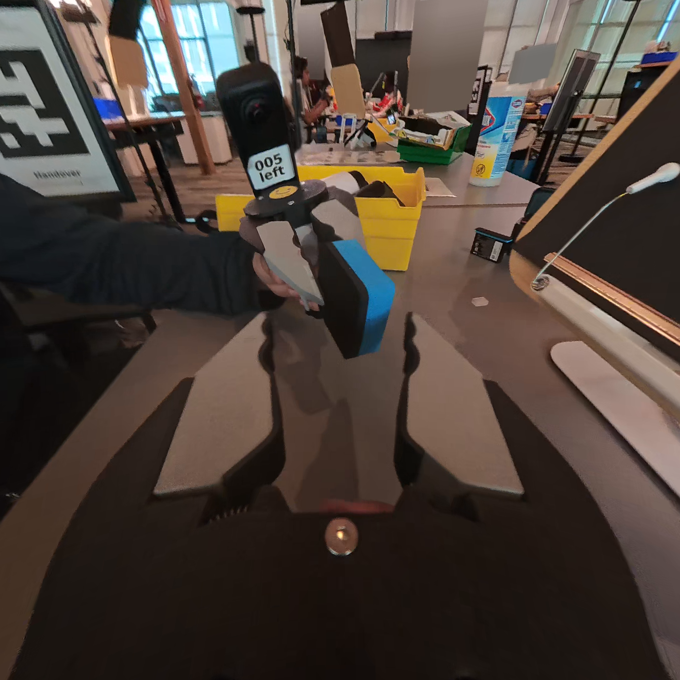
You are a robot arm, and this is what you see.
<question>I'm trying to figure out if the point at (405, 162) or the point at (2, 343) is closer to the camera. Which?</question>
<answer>the point at (2, 343)</answer>
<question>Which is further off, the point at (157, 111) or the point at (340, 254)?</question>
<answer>the point at (157, 111)</answer>
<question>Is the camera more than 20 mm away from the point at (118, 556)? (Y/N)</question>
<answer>Y</answer>
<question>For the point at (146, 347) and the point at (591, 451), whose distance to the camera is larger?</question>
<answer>the point at (146, 347)</answer>
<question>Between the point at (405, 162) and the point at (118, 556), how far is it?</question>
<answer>about 1299 mm</answer>
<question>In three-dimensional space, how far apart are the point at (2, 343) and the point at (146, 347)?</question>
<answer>about 159 mm</answer>
